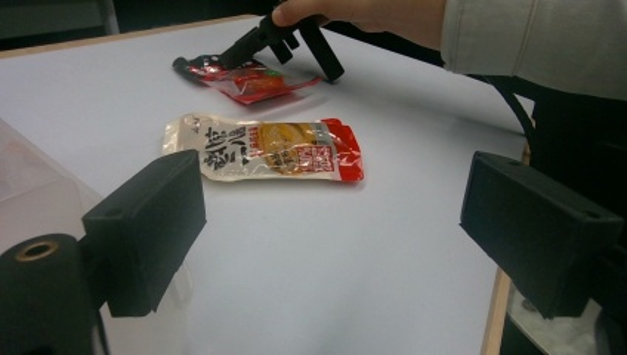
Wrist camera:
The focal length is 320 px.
the depth at the spot at pixel (456, 230)? Answer in a sentence. From where the picture was taken, the spot at pixel (456, 230) is about 24.9 cm away.
The spot at pixel (547, 264) from the spot at pixel (71, 117), distance? Answer in a sentence. As the crow flies, the spot at pixel (547, 264) to the spot at pixel (71, 117) is 35.0 cm.
If I'm looking through this camera, how far away is the spot at pixel (261, 166)? Answer in a sentence. Looking through the camera, the spot at pixel (261, 166) is about 25.2 cm away.
